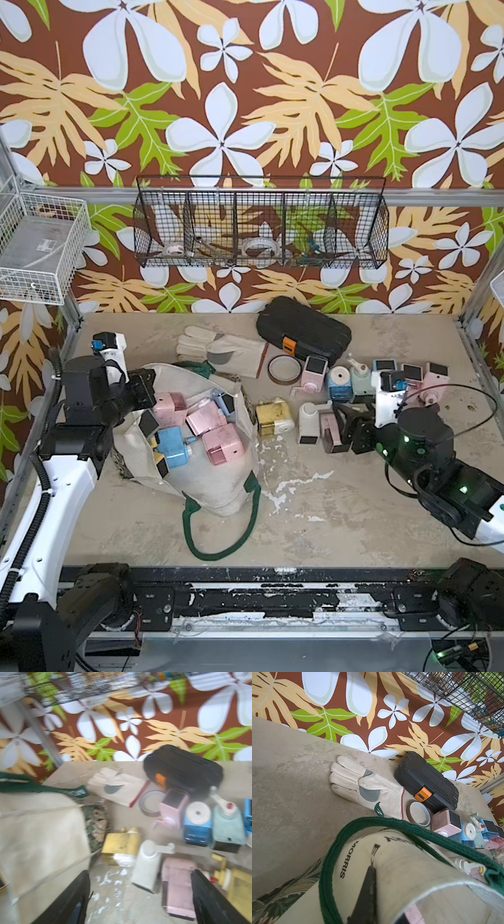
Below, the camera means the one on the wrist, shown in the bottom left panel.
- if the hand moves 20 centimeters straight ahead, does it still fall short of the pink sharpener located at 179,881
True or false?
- False
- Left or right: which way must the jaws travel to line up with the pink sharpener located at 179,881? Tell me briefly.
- Relative to my fingers, the pink sharpener located at 179,881 is on my right.
